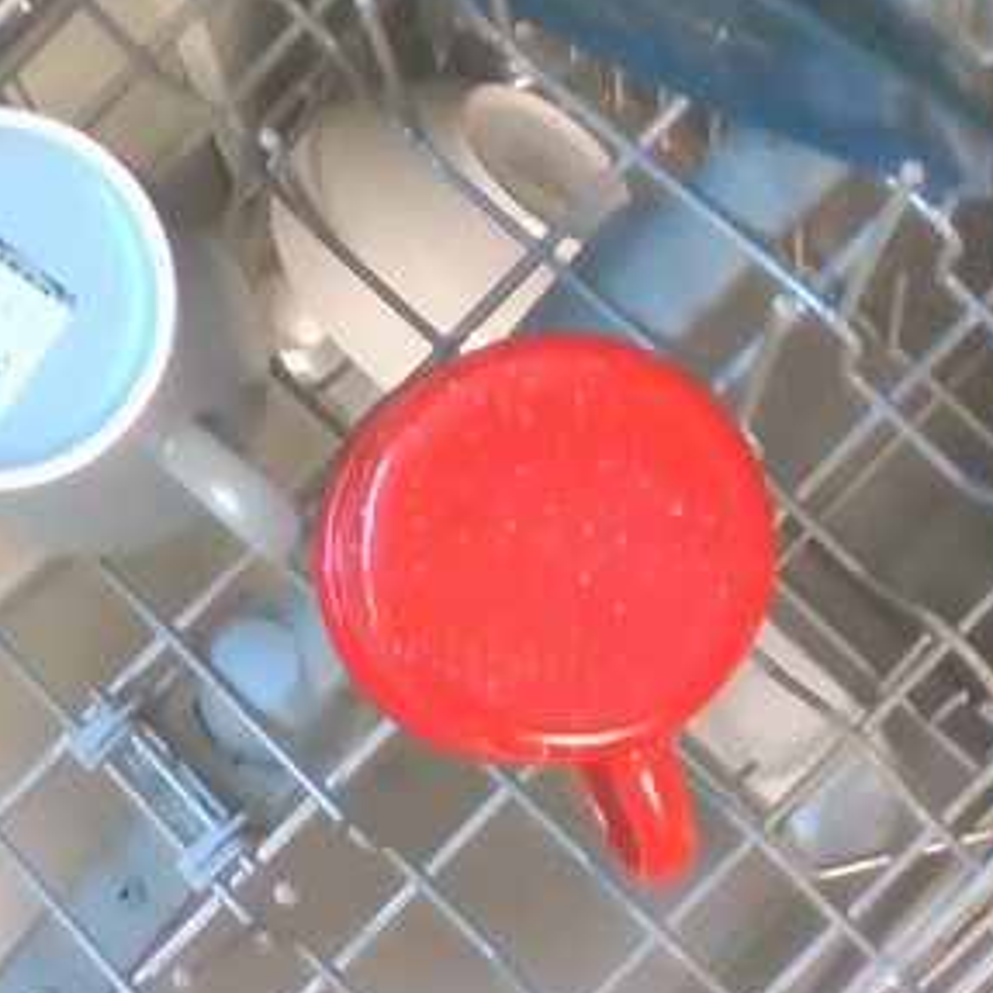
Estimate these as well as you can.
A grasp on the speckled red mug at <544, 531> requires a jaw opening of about 3.2 inches.
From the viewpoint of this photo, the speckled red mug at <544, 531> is 15.0 inches away.
